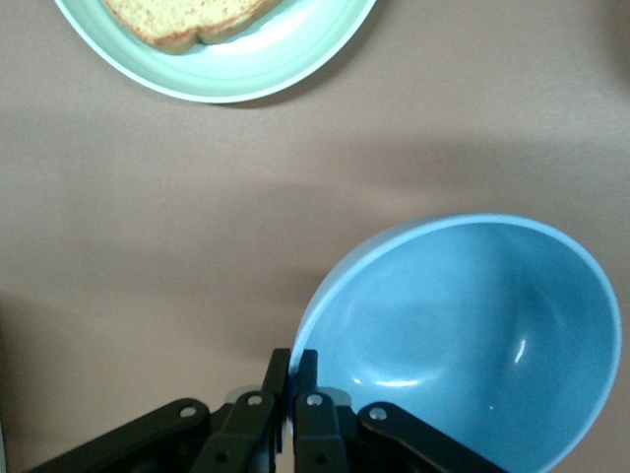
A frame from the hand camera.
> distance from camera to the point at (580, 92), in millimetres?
226 mm, roughly.
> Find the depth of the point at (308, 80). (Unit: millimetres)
About 235 mm from the camera.
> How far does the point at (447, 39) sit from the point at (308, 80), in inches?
Estimated: 3.4 in.
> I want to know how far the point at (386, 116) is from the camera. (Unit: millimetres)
Its depth is about 238 mm.
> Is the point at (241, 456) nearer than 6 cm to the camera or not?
nope
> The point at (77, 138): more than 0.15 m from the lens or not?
yep
